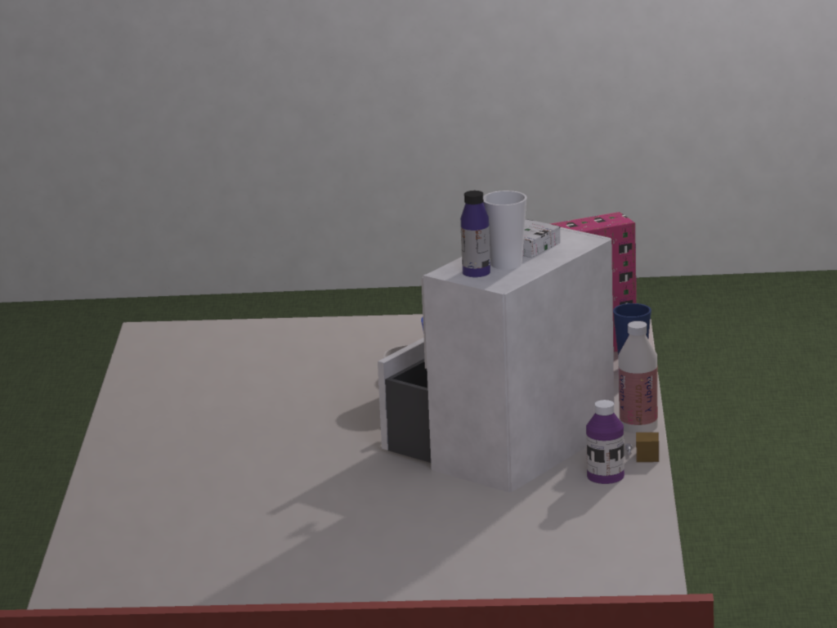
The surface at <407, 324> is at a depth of five hundred eleven centimetres.
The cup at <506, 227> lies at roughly four hundred thirty-eight centimetres from the camera.
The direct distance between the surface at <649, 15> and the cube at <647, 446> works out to two hundred ninety-six centimetres.
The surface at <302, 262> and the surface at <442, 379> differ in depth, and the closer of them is the surface at <442, 379>.
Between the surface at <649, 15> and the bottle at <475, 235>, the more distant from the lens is the surface at <649, 15>.
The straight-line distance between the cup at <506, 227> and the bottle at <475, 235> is five centimetres.
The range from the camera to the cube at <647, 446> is four hundred fifty-one centimetres.
